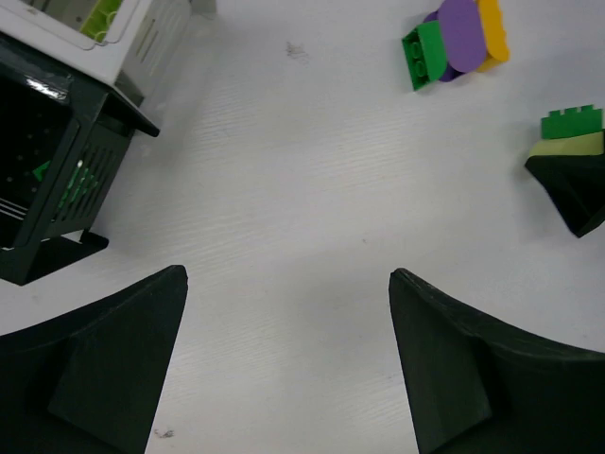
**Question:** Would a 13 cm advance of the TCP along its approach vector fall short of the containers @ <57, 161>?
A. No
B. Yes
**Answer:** A

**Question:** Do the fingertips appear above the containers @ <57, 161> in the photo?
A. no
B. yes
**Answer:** A

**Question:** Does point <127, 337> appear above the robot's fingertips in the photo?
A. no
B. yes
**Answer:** A

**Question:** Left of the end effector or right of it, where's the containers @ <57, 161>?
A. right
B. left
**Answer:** B

